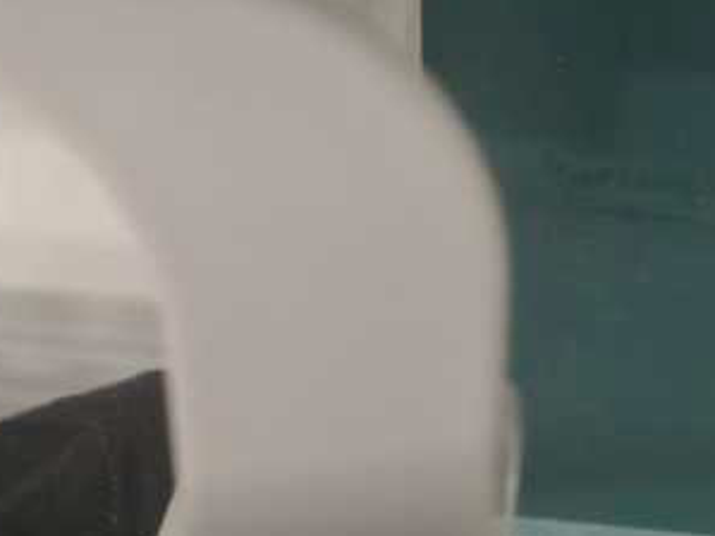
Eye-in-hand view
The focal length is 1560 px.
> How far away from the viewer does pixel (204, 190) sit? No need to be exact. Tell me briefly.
The distance between the lens and pixel (204, 190) is 8 centimetres.
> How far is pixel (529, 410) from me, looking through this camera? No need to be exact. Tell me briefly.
The camera sees pixel (529, 410) at a depth of 23 centimetres.
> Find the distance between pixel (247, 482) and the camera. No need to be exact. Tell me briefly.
In this image, the depth of pixel (247, 482) is roughly 9 centimetres.
